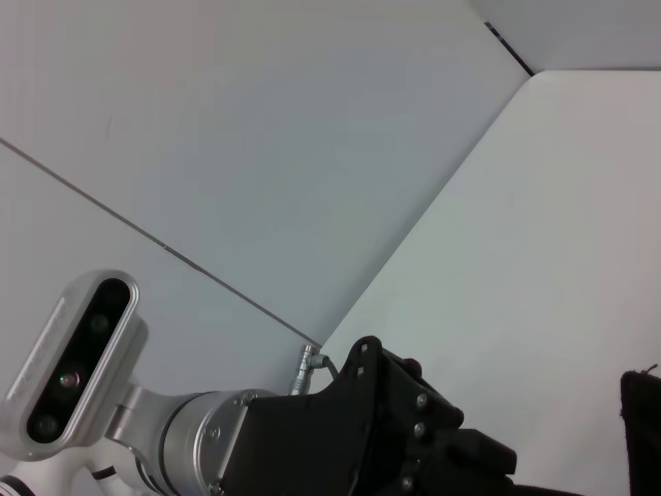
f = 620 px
- Check: the surface at <147, 127> nearer than 30 centimeters to camera?
- Nope
- Would the surface at <259, 309> be more than 30 centimeters from the camera in this shot?
- Yep
- Distance to the surface at <615, 293> exceeds distance to the surface at <99, 389> by how much, in cm?
- Roughly 17 centimeters
- Please tell me the depth of the surface at <118, 179> as seen from the camera. Measure in cm.
- Roughly 62 centimeters
- From the camera's point of view, is the surface at <151, 357> or the surface at <528, 435> farther away?
- The surface at <151, 357>
- Estimate how far the surface at <528, 435> lies from the surface at <259, 309> in the physical scene. Measure in cm.
- Roughly 36 centimeters
- Between the surface at <615, 293> and the surface at <147, 127>, what's the distance, in cm?
- Roughly 45 centimeters
